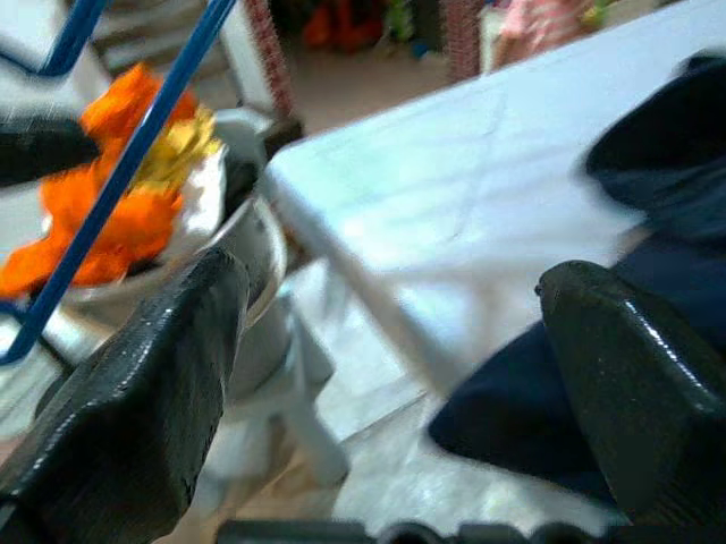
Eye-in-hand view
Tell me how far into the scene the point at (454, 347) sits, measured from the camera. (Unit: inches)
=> ~6.9 in
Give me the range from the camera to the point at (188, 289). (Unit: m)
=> ~0.076 m
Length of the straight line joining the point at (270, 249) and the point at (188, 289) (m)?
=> ~0.681 m
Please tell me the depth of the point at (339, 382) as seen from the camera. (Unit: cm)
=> ~104.8 cm
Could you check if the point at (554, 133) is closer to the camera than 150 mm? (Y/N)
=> N
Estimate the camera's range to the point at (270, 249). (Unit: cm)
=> ~74.6 cm
